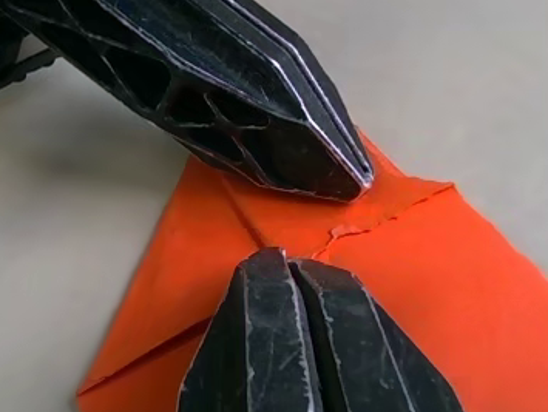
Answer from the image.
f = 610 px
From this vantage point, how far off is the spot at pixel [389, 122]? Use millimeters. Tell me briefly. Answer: Roughly 132 mm.
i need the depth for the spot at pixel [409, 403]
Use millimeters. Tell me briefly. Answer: Estimated at 63 mm.
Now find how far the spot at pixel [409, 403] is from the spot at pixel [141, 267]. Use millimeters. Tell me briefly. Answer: 61 mm or so.
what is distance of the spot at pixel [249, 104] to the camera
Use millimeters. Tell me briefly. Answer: 99 mm.
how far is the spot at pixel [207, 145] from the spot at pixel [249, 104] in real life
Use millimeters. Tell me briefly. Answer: Just about 12 mm.
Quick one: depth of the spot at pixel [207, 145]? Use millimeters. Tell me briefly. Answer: Roughly 105 mm from the viewpoint.
